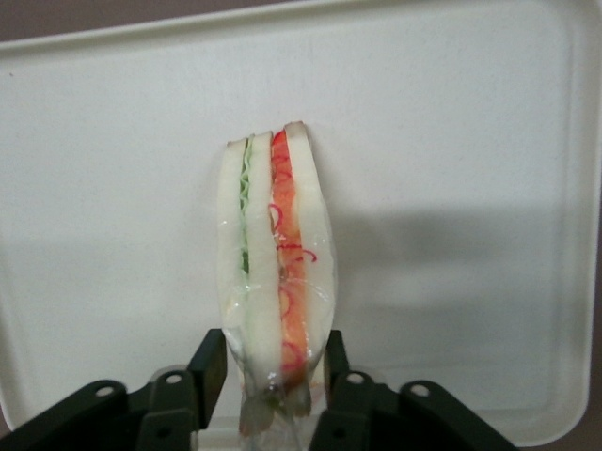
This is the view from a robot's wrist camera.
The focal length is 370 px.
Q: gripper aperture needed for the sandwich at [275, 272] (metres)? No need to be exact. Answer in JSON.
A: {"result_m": 0.05}
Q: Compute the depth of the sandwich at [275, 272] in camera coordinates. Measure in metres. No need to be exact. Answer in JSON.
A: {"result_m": 0.14}
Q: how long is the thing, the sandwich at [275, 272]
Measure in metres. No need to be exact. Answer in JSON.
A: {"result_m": 0.13}
